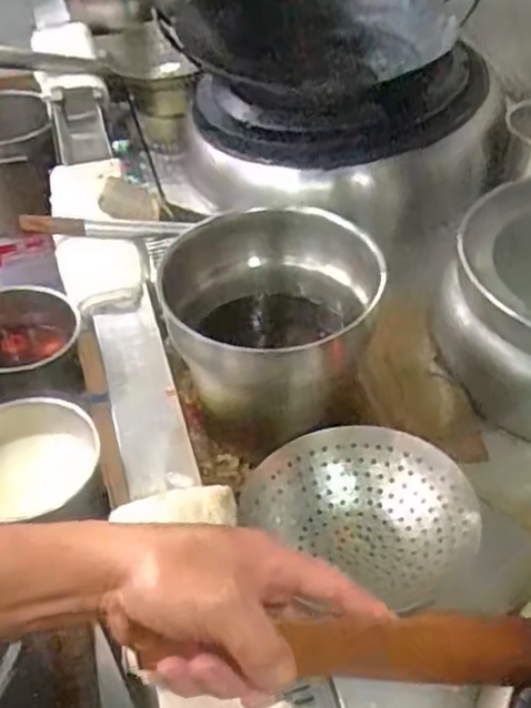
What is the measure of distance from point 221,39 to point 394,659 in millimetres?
1092

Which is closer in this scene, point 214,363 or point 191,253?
point 214,363

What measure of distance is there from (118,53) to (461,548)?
1170 millimetres

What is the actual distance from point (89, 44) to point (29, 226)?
0.664 m

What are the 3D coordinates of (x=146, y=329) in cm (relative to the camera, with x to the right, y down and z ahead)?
(-15.2, -3.1, 96.9)

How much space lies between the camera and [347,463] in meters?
0.818

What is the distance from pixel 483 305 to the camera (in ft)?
2.924

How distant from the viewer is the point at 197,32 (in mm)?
1427

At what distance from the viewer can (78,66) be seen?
1420mm

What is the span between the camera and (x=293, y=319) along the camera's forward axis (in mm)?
967

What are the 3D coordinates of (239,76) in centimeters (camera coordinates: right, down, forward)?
(-4.1, -43.9, 122.7)

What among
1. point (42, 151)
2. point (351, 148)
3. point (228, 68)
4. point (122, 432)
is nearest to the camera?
point (122, 432)

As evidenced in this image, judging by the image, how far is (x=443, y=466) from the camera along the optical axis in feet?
2.525

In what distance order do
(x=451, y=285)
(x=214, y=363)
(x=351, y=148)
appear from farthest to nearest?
1. (x=351, y=148)
2. (x=451, y=285)
3. (x=214, y=363)

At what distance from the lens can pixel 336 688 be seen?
0.677 meters

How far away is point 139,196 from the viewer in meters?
1.126

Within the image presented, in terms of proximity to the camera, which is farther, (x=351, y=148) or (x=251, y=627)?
(x=351, y=148)

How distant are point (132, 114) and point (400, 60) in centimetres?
52.7

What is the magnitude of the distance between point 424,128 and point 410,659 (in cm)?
91.2

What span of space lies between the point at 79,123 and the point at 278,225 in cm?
63.2

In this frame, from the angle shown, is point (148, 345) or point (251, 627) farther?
point (148, 345)

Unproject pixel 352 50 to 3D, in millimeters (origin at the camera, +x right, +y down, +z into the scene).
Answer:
(148, -510, 1307)

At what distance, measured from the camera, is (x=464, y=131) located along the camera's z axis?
1159mm
